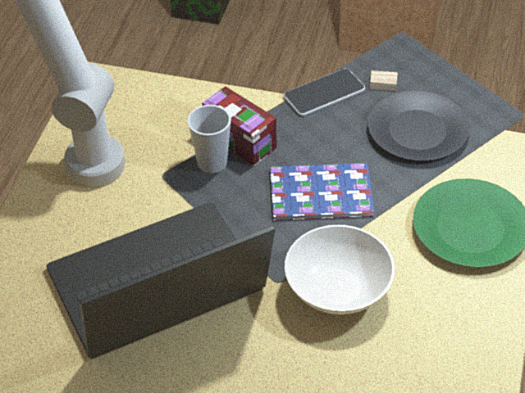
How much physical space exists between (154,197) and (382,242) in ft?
1.41

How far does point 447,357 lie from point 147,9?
2245mm

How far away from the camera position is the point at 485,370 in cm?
177.2

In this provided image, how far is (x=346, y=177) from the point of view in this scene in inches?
80.26

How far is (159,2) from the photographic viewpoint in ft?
12.36

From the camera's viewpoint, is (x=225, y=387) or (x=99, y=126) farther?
(x=99, y=126)

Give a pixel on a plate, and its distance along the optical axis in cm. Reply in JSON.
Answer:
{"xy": [471, 222], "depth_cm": 197.3}

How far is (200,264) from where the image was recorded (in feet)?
5.56

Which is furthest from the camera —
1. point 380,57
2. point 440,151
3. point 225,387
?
point 380,57

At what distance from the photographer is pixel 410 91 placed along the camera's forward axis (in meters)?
2.18

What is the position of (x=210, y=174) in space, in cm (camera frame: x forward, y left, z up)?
(206.3, 9.5, 4.0)

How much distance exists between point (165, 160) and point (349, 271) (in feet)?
1.39

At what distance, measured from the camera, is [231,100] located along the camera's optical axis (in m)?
2.08

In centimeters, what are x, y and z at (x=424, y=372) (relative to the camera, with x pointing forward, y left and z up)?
(177.2, -25.5, -27.7)

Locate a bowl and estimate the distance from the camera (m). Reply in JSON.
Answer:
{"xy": [339, 268], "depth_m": 1.908}

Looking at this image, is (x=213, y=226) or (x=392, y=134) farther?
(x=392, y=134)

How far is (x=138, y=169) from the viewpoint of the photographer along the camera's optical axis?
2078mm

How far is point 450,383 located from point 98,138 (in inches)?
29.30

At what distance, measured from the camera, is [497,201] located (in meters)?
2.00
